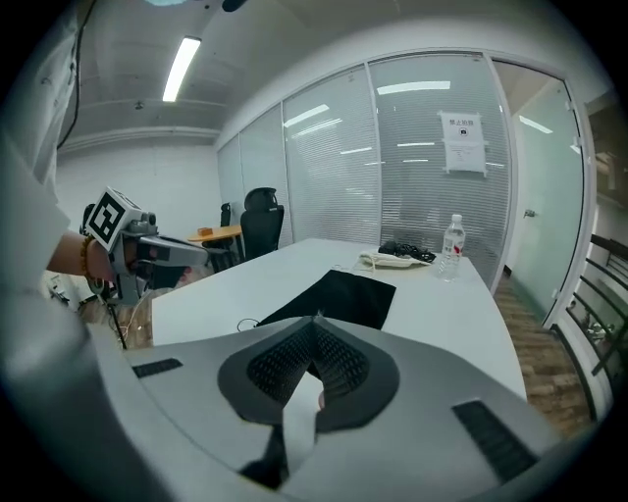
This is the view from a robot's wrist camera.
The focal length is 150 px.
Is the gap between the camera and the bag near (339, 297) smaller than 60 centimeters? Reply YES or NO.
YES
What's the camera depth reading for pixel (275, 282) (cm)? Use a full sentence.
From where the picture was taken, pixel (275, 282) is about 51.5 centimeters away.
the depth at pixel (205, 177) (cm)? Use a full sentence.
Pixel (205, 177) lies at roughly 264.6 centimeters from the camera.
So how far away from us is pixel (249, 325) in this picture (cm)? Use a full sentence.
The distance between the lens and pixel (249, 325) is 32.5 centimeters.
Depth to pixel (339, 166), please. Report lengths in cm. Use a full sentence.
Pixel (339, 166) is at a depth of 131.6 centimeters.
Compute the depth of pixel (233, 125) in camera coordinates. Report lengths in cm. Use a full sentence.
The depth of pixel (233, 125) is 208.6 centimeters.
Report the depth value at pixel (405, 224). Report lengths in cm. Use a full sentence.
Pixel (405, 224) sits 113.6 centimeters from the camera.
